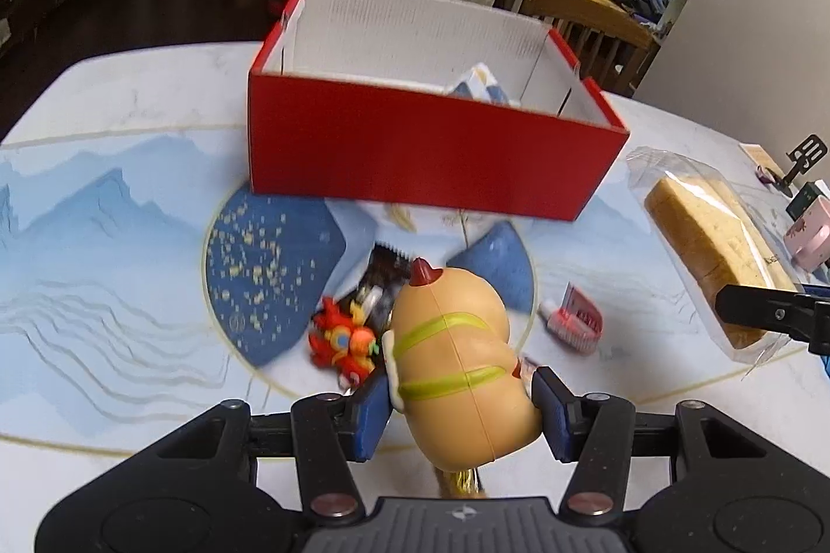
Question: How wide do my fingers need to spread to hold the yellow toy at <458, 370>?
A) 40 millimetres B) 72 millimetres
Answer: A

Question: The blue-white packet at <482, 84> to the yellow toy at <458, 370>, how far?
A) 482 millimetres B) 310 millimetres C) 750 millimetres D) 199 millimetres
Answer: B

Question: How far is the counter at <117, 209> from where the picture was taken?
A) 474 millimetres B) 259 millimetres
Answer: B

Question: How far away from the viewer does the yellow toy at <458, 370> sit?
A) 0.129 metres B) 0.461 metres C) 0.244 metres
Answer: A

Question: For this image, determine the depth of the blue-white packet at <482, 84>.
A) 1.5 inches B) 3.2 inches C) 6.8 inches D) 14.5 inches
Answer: D

